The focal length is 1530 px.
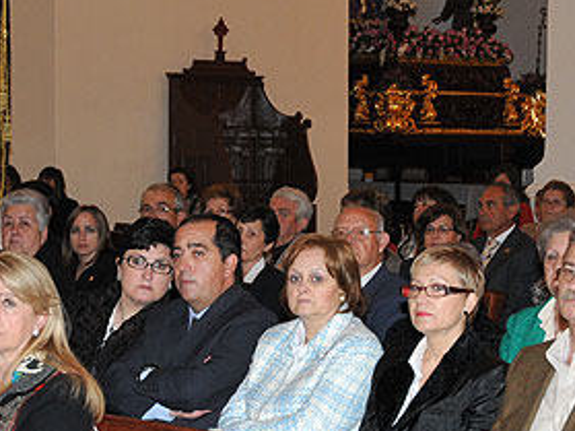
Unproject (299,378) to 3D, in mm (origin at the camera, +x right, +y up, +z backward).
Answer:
(35, -457, -4302)

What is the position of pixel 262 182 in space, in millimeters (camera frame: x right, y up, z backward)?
(-212, 283, -13163)

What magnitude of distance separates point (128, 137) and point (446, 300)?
29.7 feet

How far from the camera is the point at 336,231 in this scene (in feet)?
20.7

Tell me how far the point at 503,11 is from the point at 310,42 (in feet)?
22.9

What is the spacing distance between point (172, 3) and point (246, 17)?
751 mm

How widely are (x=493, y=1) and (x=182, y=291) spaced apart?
48.5ft

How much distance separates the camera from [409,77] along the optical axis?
16.6 metres

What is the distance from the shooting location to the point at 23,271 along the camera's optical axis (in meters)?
3.66

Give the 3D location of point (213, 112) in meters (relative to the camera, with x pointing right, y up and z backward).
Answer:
(-0.64, 0.88, -13.17)

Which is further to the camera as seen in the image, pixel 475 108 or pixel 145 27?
pixel 475 108

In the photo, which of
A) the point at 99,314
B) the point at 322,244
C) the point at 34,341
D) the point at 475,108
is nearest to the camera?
the point at 34,341

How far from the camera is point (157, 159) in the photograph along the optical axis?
13.1m

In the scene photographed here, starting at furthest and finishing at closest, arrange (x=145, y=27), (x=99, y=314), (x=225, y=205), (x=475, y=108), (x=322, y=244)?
1. (x=475, y=108)
2. (x=145, y=27)
3. (x=225, y=205)
4. (x=99, y=314)
5. (x=322, y=244)

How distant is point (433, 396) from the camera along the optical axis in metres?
4.01

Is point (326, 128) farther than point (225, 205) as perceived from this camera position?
Yes

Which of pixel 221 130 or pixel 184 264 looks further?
pixel 221 130

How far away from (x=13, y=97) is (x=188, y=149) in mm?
1512

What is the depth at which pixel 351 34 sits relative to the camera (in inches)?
676

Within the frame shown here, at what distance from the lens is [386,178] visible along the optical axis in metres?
17.3

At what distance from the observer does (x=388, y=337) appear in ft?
14.3

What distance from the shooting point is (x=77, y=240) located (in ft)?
22.6

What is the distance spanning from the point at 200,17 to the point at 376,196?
651cm
